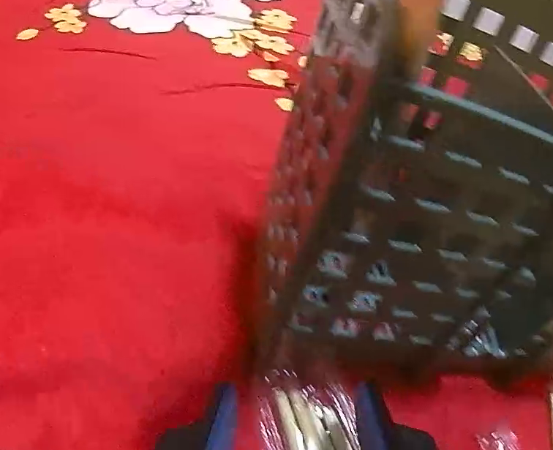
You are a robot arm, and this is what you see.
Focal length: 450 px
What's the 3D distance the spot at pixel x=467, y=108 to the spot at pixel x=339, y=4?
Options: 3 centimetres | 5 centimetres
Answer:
5 centimetres
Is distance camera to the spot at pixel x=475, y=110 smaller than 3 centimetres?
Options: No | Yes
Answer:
No
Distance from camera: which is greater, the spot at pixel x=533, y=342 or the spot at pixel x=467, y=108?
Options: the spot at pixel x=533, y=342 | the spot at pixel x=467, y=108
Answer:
the spot at pixel x=533, y=342
